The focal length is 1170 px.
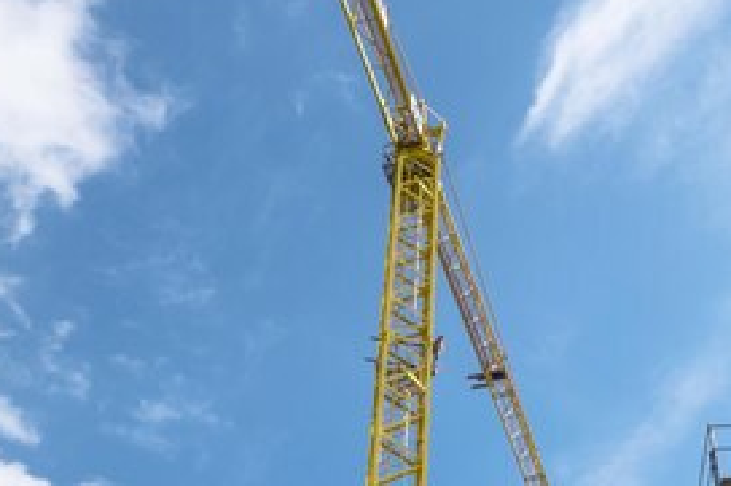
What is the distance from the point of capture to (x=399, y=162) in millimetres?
37136

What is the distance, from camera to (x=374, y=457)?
29677 millimetres

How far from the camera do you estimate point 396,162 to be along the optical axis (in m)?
37.2

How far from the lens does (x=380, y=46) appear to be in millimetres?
37508

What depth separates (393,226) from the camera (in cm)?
3506

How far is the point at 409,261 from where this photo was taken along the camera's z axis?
113ft

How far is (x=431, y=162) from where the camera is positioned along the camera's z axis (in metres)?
37.4

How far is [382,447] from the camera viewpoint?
30108 millimetres
